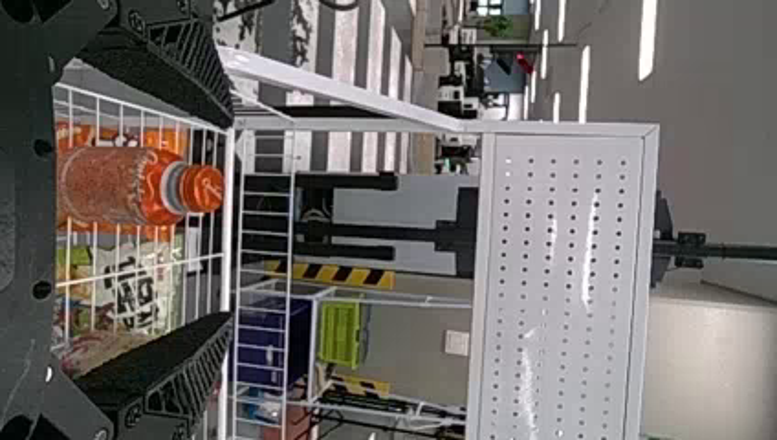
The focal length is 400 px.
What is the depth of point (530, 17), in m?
8.411
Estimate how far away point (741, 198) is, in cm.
221.0
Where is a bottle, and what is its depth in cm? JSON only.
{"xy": [125, 186], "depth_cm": 28.9}
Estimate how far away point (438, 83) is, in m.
8.544
